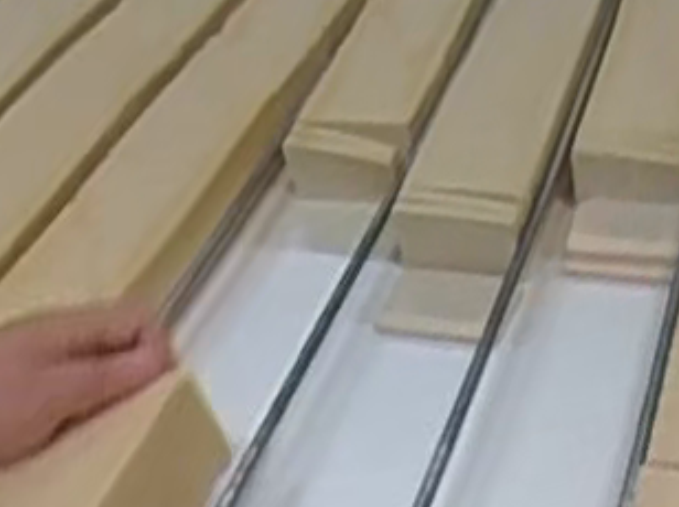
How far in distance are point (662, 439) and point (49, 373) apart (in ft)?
0.931

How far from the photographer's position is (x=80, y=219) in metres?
0.980

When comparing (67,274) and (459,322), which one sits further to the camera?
(67,274)

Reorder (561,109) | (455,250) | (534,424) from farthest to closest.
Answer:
(561,109) → (455,250) → (534,424)

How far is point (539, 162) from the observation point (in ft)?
3.243

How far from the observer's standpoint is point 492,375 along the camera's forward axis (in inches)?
34.67

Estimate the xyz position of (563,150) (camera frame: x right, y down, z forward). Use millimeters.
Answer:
(146, -67, 979)

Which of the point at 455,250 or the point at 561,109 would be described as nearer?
the point at 455,250

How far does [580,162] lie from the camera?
0.966 meters

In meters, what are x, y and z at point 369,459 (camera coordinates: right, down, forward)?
(0.018, 0.124, 0.910)

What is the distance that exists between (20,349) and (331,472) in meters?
0.266

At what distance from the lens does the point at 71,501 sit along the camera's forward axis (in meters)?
0.642

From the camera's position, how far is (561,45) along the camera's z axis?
110.0cm

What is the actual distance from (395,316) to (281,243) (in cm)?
11.9

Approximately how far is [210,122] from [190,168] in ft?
0.163

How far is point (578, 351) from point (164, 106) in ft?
1.202

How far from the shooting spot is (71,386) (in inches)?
26.42

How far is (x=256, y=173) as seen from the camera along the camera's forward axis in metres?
1.013

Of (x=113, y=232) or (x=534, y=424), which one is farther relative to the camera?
(x=113, y=232)

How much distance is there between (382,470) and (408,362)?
0.229 ft

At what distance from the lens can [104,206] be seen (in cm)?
99.8

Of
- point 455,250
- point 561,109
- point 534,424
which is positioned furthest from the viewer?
point 561,109

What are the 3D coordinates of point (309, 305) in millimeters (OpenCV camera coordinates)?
(-18, 33, 963)
